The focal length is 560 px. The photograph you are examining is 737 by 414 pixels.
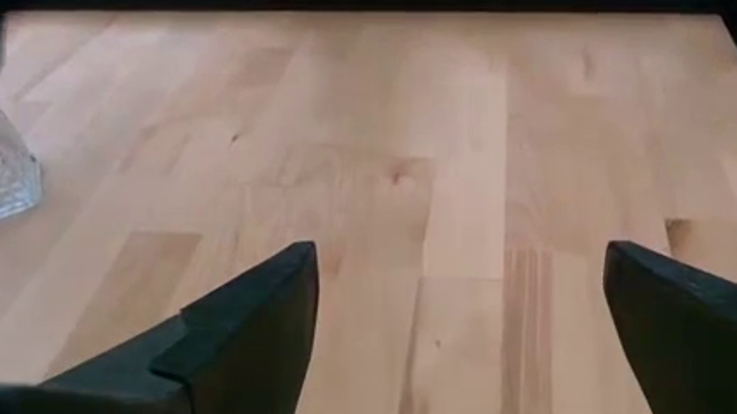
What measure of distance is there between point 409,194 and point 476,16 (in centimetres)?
24.1

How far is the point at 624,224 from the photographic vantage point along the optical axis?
1.061 feet

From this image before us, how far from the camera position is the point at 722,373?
71 mm

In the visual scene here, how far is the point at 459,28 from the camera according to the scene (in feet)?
1.643

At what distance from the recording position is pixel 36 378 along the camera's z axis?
305mm

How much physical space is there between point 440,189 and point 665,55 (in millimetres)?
238

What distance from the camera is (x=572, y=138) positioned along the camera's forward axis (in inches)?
14.98

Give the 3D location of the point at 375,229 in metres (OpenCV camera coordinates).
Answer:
(0.005, 0.013, 0.346)

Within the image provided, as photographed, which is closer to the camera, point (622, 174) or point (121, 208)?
point (622, 174)

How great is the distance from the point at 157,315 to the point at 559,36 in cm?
38.5

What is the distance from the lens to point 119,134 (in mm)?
447

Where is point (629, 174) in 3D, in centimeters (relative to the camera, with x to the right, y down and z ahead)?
(17.0, -2.1, 35.0)

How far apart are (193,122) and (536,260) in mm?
285

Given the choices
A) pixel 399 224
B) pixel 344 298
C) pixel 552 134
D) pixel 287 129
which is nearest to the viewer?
pixel 344 298

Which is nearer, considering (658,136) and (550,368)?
(550,368)

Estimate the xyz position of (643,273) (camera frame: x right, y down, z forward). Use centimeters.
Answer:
(4.5, 1.1, 8.9)

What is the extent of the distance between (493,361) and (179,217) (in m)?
0.221

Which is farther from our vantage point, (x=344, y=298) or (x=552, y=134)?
(x=552, y=134)

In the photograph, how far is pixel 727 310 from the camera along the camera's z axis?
0.236ft

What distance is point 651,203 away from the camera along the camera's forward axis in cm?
33.1

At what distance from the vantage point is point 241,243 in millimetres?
352

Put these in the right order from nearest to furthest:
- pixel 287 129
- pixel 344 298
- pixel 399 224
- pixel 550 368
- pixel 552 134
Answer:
pixel 550 368, pixel 344 298, pixel 399 224, pixel 552 134, pixel 287 129

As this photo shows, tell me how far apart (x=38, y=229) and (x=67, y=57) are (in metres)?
0.234
